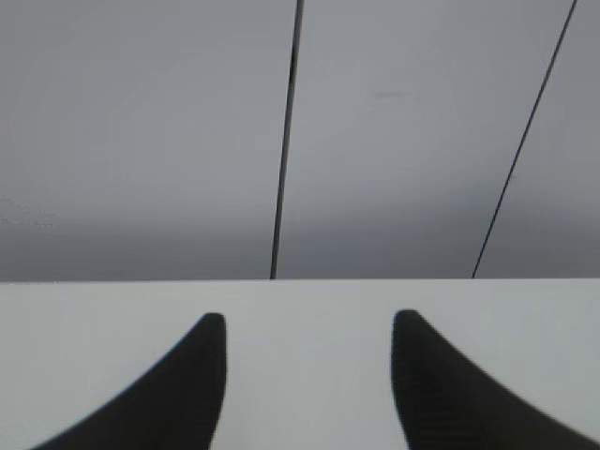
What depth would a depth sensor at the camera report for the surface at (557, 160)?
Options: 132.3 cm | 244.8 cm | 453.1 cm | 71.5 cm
71.5 cm
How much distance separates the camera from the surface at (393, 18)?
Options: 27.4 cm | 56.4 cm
56.4 cm
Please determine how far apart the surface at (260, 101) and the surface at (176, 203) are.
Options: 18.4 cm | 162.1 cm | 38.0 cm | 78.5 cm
18.4 cm
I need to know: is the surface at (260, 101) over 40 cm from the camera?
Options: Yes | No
Yes
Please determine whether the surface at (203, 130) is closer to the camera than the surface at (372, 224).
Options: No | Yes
Yes
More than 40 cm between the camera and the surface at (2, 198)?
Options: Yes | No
Yes
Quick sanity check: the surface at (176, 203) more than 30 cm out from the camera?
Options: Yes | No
Yes
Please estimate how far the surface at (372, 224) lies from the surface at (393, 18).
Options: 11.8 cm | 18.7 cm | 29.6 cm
29.6 cm
